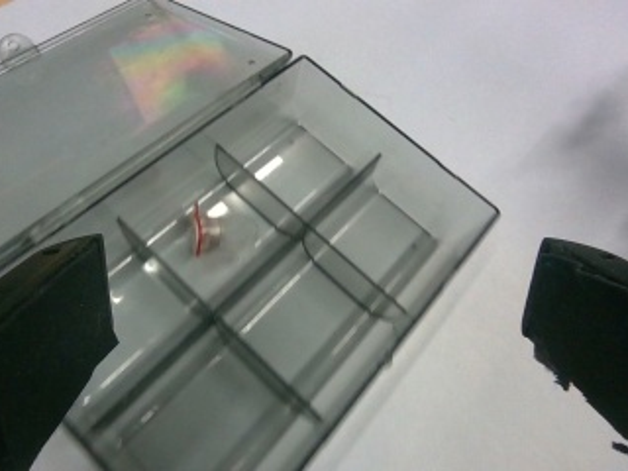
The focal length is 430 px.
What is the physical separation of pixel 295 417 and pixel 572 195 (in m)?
0.22

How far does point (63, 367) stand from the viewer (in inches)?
2.75

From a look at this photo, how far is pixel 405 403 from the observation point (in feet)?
0.65

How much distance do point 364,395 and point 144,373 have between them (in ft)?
0.32

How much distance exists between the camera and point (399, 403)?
19.9 centimetres

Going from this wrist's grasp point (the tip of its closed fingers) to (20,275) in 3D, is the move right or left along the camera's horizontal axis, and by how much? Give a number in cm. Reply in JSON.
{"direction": "left", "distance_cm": 4.9}

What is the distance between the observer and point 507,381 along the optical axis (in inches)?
8.50

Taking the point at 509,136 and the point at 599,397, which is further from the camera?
the point at 509,136

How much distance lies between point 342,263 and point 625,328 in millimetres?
149

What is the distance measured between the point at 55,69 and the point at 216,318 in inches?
6.82

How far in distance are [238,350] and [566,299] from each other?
0.459 ft

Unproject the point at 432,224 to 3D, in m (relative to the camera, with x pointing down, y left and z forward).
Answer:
(-0.006, -0.064, 0.240)

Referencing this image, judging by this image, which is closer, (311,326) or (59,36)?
(311,326)

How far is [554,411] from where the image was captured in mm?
216

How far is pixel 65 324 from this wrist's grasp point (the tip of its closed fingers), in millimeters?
62

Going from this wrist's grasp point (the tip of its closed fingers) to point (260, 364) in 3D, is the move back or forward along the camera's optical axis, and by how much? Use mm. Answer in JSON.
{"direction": "forward", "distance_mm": 75}

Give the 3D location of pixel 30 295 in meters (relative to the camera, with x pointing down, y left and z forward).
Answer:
(0.009, 0.044, 0.062)

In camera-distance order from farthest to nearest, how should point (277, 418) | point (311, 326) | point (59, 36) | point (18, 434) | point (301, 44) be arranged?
point (301, 44) > point (59, 36) > point (311, 326) > point (277, 418) > point (18, 434)

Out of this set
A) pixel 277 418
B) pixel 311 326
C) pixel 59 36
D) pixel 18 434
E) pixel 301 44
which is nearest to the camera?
pixel 18 434

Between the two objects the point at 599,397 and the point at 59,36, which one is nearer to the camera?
the point at 599,397

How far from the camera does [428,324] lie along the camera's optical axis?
0.717 ft

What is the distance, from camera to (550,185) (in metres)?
0.28

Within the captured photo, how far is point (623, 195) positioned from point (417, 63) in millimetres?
156

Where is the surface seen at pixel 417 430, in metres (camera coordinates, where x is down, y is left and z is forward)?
(0.088, -0.046, 0.196)

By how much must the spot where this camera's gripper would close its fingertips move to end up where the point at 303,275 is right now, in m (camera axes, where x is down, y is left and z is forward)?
(0.012, 0.005, 0.098)

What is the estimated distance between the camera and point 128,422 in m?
0.17

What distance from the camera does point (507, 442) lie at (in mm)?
204
